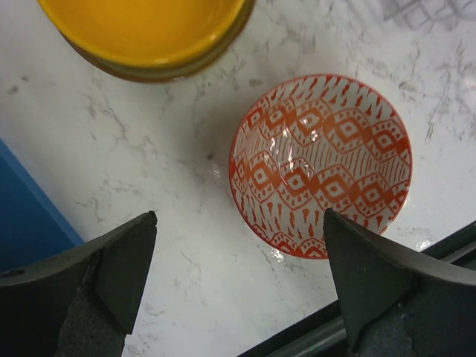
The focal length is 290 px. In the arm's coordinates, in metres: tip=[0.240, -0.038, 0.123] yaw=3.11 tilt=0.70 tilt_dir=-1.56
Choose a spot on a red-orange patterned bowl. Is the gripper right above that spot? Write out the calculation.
Red-orange patterned bowl: at (320, 164)
Spot straight below the gripper: (242, 198)
Offset right in the image ≈ 0.060 m
Offset up in the image ≈ 0.016 m
Image right, in the arm's axes = (cos(yaw), sin(yaw)) = (cos(3.11), sin(3.11)) = (-1.000, 0.032)
Image up, in the arm's axes = (-sin(yaw), cos(yaw)) = (-0.032, -1.000)
Move = offset right * image right + offset up * image up = 0.060 * (-1.000, 0.032) + 0.016 * (-0.032, -1.000) = (-0.061, -0.014) m
New position = tip + move = (0.240, -0.038) + (-0.061, -0.014) = (0.179, -0.052) m
Distance to move = sqrt((-0.061)^2 + (-0.014)^2) = 0.063 m
Lined up (within 0.02 m)? 0.063 >= 0.02, so no
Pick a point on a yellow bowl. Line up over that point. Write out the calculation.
Yellow bowl: at (142, 30)
Spot straight below the gripper: (242, 198)
Offset right in the image ≈ -0.057 m
Offset up in the image ≈ 0.101 m
Image right, in the arm's axes = (cos(yaw), sin(yaw)) = (cos(3.11), sin(3.11)) = (-1.000, 0.032)
Image up, in the arm's axes = (-sin(yaw), cos(yaw)) = (-0.032, -1.000)
Move = offset right * image right + offset up * image up = -0.057 * (-1.000, 0.032) + 0.101 * (-0.032, -1.000) = (0.054, -0.103) m
New position = tip + move = (0.240, -0.038) + (0.054, -0.103) = (0.294, -0.141) m
Distance to move = sqrt(0.054^2 + (-0.103)^2) = 0.116 m
Lined up to begin with (within 0.02 m)? 0.116 >= 0.02, so no
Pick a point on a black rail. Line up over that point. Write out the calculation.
Black rail: at (297, 338)
Spot straight below the gripper: (242, 198)
Offset right in the image ≈ 0.052 m
Offset up in the image ≈ -0.169 m
Image right, in the arm's axes = (cos(yaw), sin(yaw)) = (cos(3.11), sin(3.11)) = (-1.000, 0.032)
Image up, in the arm's axes = (-sin(yaw), cos(yaw)) = (-0.032, -1.000)
Move = offset right * image right + offset up * image up = 0.052 * (-1.000, 0.032) + (-0.169) * (-0.032, -1.000) = (-0.047, 0.171) m
New position = tip + move = (0.240, -0.038) + (-0.047, 0.171) = (0.193, 0.133) m
Distance to move = sqrt((-0.047)^2 + 0.171^2) = 0.177 m
Lined up to begin with (within 0.02 m)? 0.177 >= 0.02, so no
